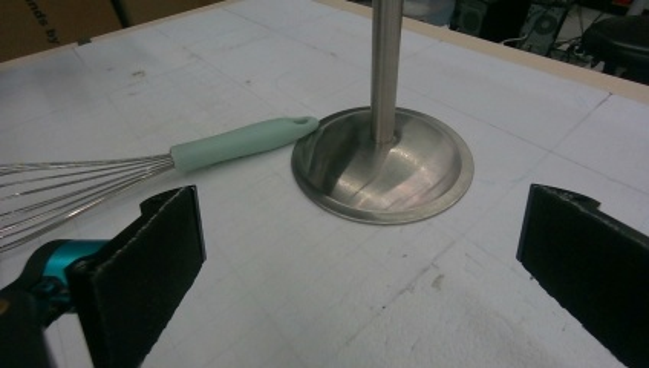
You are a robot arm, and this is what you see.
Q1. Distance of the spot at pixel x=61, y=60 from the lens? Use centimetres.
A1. 48.1

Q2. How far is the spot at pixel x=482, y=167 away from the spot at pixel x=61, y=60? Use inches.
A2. 22.7

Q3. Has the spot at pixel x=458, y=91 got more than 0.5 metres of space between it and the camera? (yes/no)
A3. no

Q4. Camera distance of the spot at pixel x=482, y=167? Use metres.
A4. 0.250

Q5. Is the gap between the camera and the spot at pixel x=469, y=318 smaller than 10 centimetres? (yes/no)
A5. no

